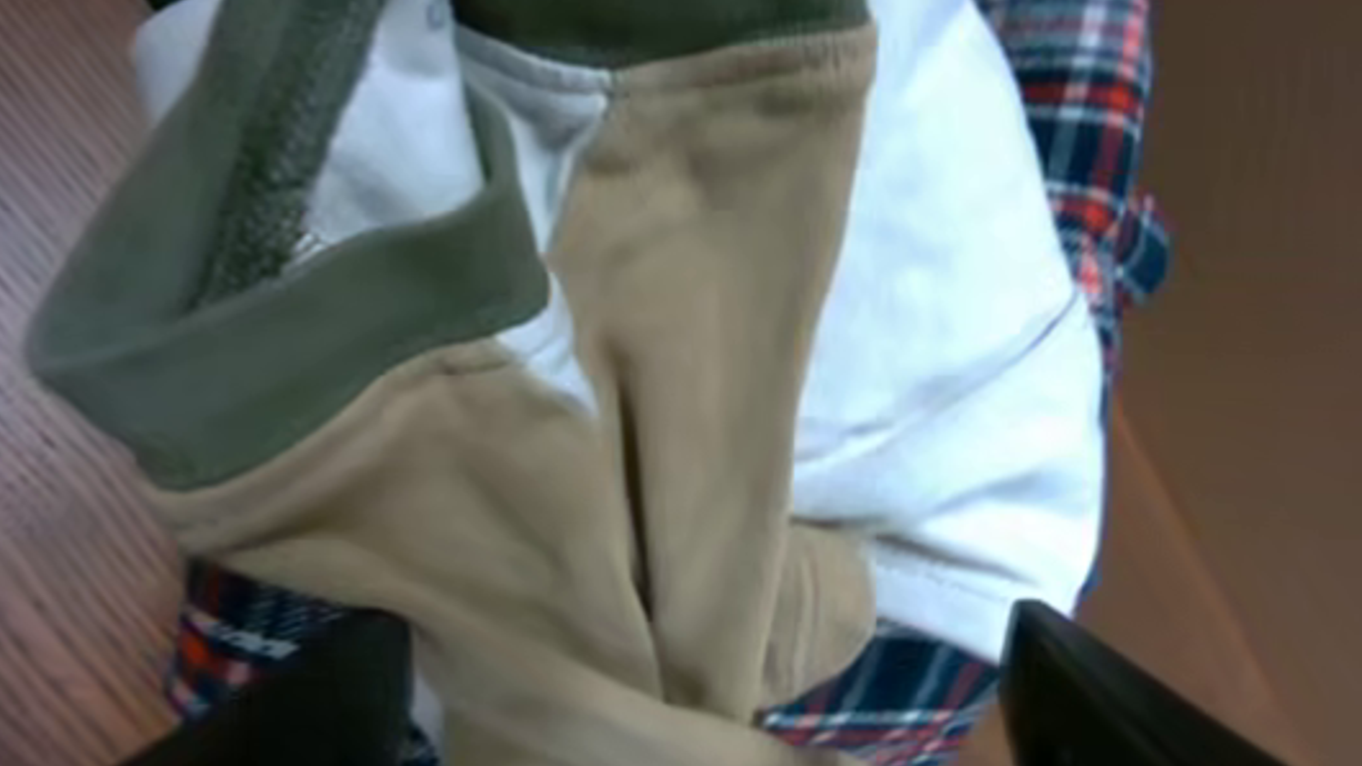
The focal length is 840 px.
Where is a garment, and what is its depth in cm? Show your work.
Location: (379, 461)
Edges: (29, 343), (808, 343)
Size in the image = 808 - 29 = 779 px
Actual size ~ 8.8 cm
Depth = focal length * actual size / size in the image = 840 * 8.8 / 779 = 9.5 cm
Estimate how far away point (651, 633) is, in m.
0.12
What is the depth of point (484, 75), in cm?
11.5
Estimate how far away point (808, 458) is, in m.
0.13
